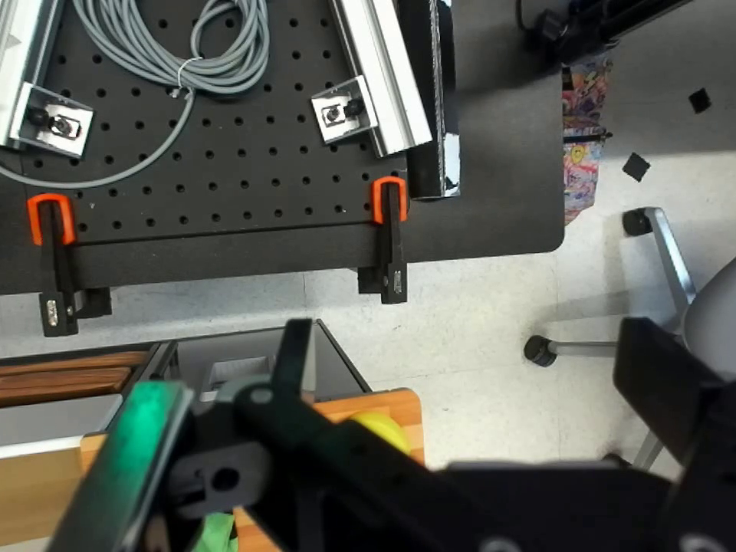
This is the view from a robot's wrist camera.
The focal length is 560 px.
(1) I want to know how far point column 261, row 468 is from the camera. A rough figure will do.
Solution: 4 inches
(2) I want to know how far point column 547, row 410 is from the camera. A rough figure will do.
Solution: 56 inches
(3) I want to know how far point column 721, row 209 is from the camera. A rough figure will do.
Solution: 57 inches
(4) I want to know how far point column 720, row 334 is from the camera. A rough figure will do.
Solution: 35 inches
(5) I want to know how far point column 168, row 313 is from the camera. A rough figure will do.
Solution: 46 inches
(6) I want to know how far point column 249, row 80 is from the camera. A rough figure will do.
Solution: 18 inches
